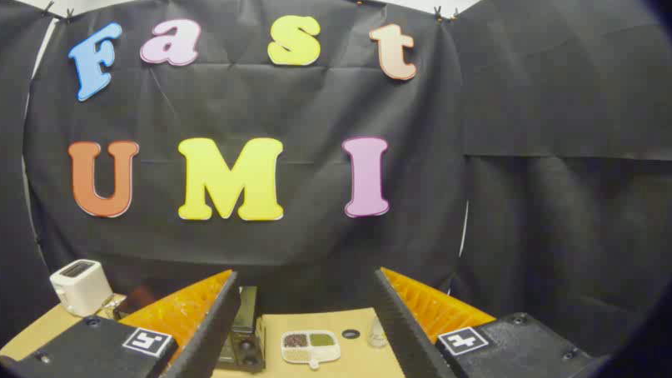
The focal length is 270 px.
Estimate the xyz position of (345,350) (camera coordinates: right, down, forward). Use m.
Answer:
(0.040, 0.521, 0.615)

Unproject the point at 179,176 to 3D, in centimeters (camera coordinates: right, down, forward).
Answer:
(-51.9, -3.9, 78.6)

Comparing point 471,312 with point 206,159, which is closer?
point 471,312

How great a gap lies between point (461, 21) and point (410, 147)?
66.3 cm

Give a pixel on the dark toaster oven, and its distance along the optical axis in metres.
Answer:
(243, 331), 0.481 metres

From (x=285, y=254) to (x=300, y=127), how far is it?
49.2 cm

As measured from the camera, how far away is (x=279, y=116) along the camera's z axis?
0.849 metres

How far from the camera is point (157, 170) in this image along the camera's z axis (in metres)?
0.760

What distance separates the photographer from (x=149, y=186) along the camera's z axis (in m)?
0.753

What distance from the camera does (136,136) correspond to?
0.723m

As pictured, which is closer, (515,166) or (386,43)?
(515,166)

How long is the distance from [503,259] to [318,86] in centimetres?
95.3

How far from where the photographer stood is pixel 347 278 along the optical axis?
929mm

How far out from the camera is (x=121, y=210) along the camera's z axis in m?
0.720

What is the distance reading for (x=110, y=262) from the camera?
693 millimetres

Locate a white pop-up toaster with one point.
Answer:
(82,285)

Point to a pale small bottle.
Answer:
(377, 334)

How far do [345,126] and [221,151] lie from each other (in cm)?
42.8

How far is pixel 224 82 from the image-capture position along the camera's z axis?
0.783 metres

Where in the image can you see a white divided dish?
[311, 346]
